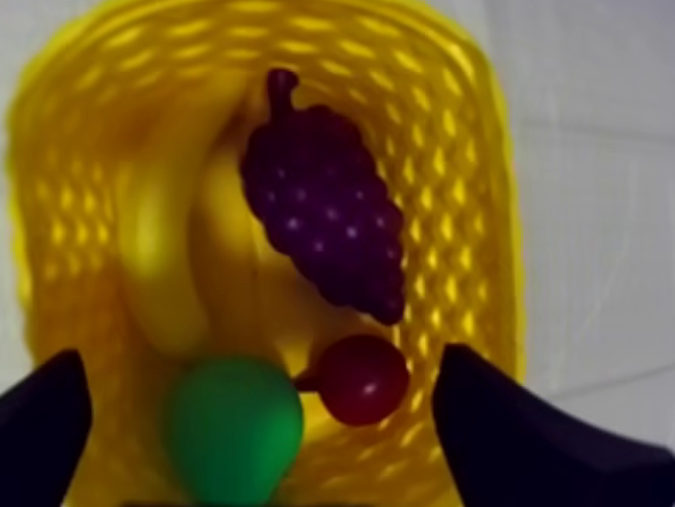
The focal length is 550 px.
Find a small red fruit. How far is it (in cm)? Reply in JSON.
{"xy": [365, 378], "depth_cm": 24.4}
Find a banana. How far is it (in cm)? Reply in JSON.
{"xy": [164, 250], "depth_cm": 23.1}
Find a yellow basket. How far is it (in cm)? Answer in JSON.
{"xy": [63, 166], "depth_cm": 18.3}
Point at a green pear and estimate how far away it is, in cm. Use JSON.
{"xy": [232, 429], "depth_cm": 21.3}
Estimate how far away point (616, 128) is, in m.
0.318
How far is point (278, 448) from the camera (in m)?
0.218
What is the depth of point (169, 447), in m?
0.218
